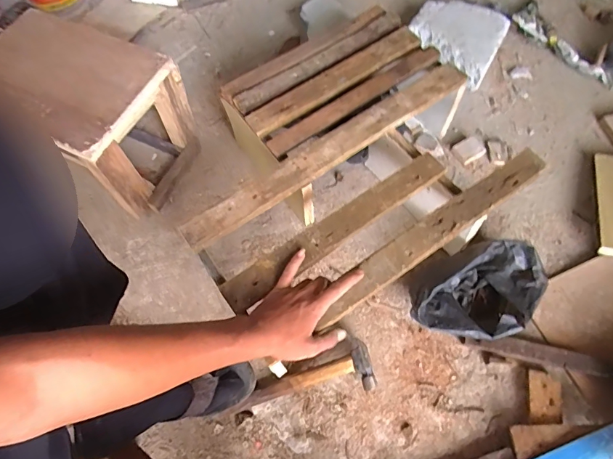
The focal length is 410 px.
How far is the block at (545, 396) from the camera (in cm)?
63.3
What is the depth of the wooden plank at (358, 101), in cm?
71.0
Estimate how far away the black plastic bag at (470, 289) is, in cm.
66.9
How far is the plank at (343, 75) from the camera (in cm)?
73.7
